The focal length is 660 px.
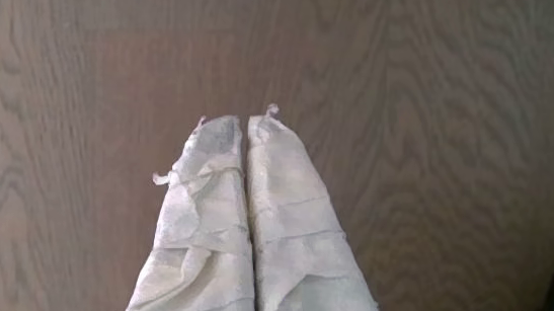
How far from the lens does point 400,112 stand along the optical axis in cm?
58.1

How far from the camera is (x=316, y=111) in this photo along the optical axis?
57.1 centimetres

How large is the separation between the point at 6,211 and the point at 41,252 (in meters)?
0.047

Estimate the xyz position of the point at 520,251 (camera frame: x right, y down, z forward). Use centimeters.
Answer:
(20.7, 8.4, 60.6)

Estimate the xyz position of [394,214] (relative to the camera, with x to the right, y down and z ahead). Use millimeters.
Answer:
(98, 51, 589)

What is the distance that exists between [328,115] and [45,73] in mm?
243

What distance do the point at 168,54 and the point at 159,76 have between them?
2.0cm

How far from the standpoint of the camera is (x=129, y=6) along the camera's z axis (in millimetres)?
541

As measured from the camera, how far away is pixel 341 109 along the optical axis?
22.60 inches

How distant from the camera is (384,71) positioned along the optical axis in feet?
1.887

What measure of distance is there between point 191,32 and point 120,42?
6.1 centimetres

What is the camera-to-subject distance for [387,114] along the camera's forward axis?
0.580 m

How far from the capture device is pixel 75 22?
53.6cm

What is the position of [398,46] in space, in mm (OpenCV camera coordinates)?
(98, -91, 574)

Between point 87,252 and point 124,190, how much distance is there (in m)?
0.064

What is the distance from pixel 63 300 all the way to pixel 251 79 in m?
0.253

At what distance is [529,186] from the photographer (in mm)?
601

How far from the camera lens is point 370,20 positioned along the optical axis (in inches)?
22.41
